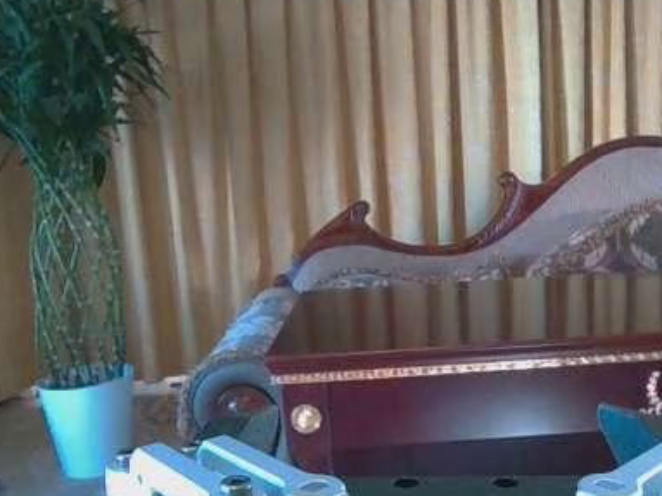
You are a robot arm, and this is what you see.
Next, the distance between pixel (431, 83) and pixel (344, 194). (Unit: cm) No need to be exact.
~63 cm

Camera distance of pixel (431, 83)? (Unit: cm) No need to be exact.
~303 cm

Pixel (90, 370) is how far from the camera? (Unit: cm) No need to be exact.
~258 cm

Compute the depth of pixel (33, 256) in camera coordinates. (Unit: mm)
~2478 mm

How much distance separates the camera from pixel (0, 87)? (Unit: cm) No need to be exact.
~232 cm

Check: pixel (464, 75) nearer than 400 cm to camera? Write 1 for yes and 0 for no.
1

